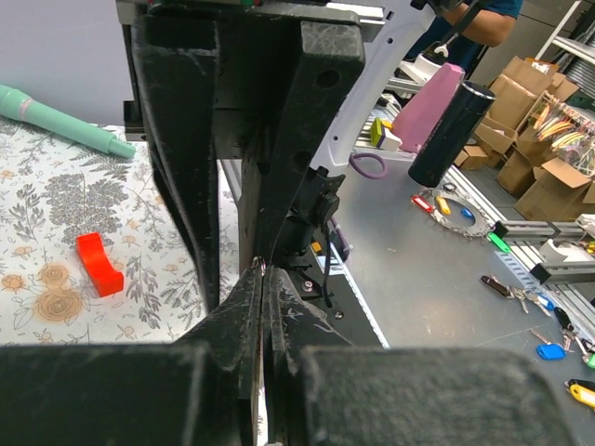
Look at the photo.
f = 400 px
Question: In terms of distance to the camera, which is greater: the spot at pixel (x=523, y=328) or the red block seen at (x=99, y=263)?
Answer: spot at pixel (x=523, y=328)

